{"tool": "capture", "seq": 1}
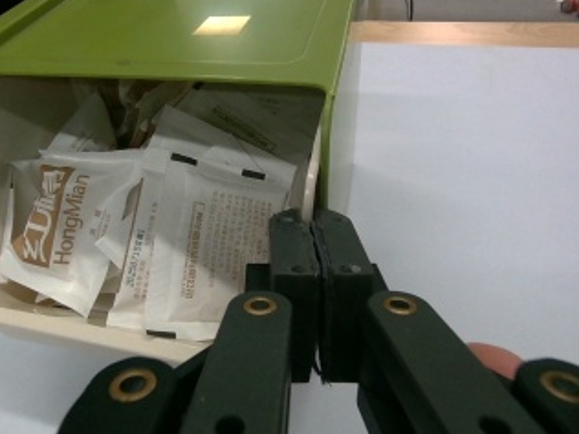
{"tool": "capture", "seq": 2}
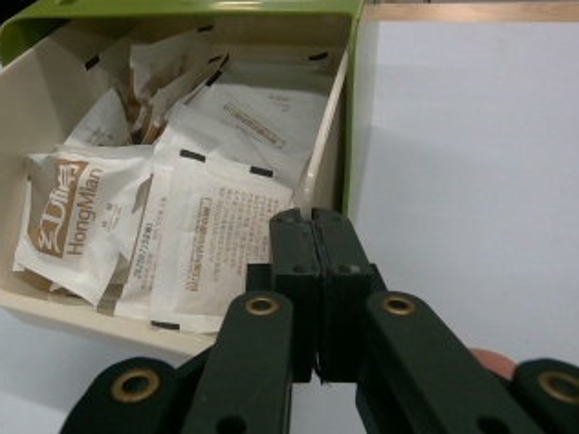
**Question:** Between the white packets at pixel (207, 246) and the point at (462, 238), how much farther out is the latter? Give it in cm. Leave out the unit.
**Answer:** 8.4

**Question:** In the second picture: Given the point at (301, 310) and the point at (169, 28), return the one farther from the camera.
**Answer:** point at (169, 28)

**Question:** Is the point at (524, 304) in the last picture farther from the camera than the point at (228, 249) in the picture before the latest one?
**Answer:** yes

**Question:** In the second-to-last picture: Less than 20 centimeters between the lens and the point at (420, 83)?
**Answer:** no

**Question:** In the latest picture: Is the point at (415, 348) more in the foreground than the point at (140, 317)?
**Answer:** yes

